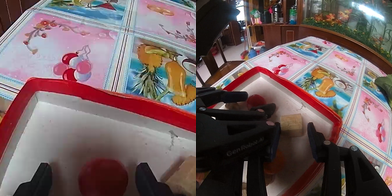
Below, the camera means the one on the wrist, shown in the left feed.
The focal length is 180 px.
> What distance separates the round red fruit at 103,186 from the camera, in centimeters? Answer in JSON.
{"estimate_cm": 9}
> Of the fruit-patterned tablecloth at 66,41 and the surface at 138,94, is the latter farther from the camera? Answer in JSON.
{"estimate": false}
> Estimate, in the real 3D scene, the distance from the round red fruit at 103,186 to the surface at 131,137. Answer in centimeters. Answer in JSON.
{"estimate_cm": 6}
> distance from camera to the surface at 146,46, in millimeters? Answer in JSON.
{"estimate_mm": 221}
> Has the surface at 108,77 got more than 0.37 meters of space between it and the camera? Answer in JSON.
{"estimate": false}
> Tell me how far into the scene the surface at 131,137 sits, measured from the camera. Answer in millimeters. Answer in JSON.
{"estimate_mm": 140}
